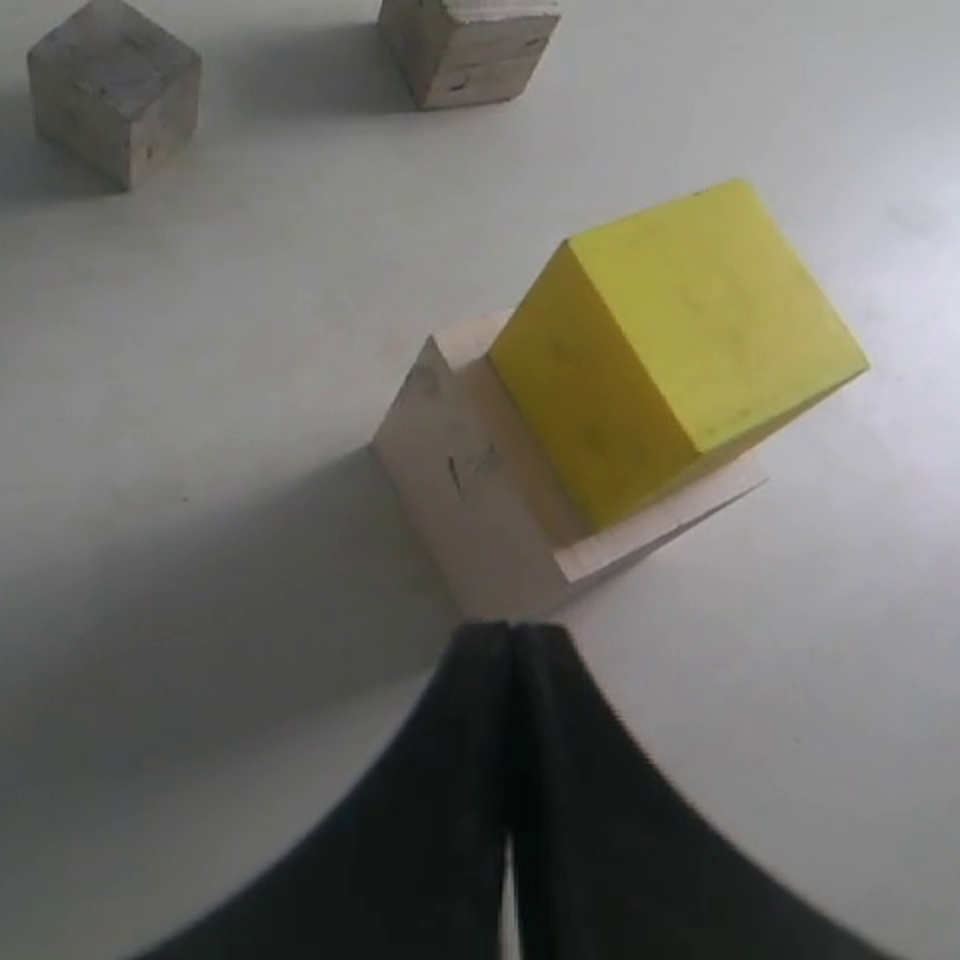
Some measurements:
Which is nearer the right edge of the frame, the yellow cube at (x=677, y=331) or the small greyish-beige cube at (x=111, y=79)? Answer: The yellow cube
If the small greyish-beige cube at (x=111, y=79) and the yellow cube at (x=677, y=331) were packed into a tray keeping their left-to-right order from the photo, which end would the yellow cube at (x=677, y=331) go in, left or right? Answer: Right
